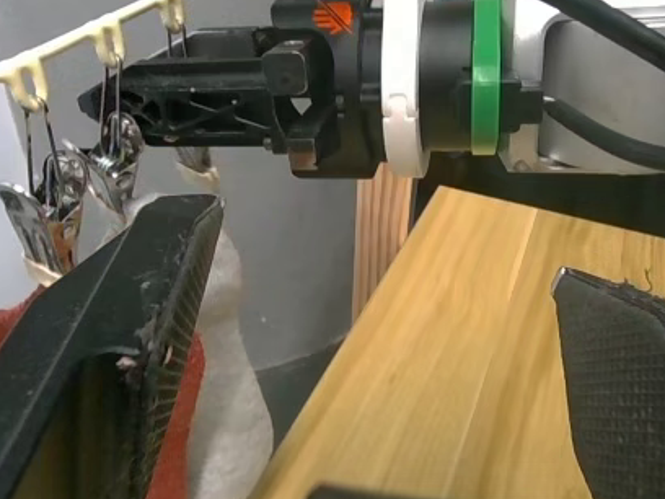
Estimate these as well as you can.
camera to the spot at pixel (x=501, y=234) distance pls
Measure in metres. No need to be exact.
I'd estimate 0.54 m.

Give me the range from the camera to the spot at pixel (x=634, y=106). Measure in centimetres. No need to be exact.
Maybe 18 cm.

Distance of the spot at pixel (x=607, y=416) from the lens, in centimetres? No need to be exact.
Maybe 8 cm.

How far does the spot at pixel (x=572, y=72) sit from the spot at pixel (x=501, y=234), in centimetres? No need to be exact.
36 cm or so.

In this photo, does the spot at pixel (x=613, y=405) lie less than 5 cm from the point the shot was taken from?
nope

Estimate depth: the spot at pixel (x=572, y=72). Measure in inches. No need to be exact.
Its depth is about 7 in.

